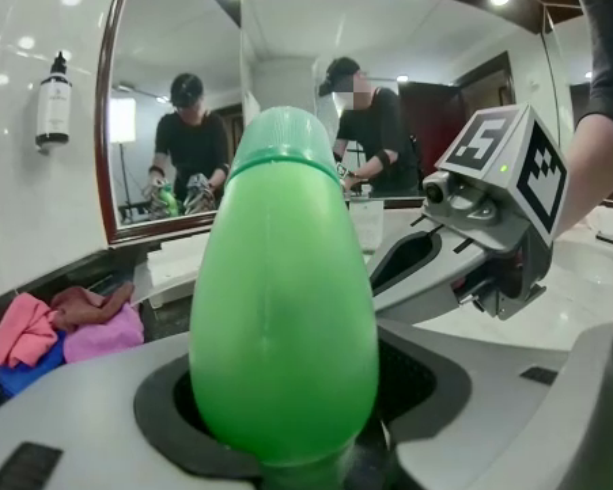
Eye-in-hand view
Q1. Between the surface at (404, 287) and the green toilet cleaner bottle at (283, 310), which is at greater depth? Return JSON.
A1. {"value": "surface at (404, 287)"}

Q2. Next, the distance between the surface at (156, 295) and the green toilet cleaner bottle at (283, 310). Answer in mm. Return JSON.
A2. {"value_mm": 376}

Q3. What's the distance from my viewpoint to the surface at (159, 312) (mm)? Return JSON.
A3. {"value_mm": 309}

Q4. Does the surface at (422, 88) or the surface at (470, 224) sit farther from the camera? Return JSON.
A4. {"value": "surface at (422, 88)"}

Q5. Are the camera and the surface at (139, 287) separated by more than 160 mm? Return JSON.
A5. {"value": true}

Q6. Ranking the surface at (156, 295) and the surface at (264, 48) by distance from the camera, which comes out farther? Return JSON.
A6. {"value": "surface at (264, 48)"}

